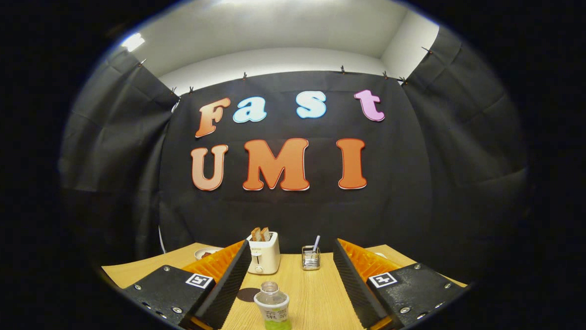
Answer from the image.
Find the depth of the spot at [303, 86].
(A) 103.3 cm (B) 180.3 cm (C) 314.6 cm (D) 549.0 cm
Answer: A
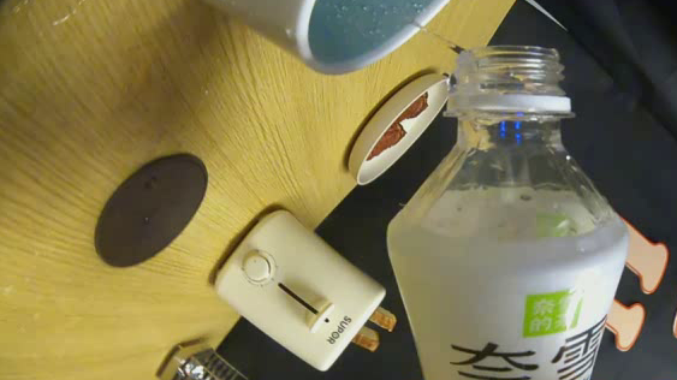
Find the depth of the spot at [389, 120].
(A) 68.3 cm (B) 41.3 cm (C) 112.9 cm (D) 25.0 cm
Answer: B
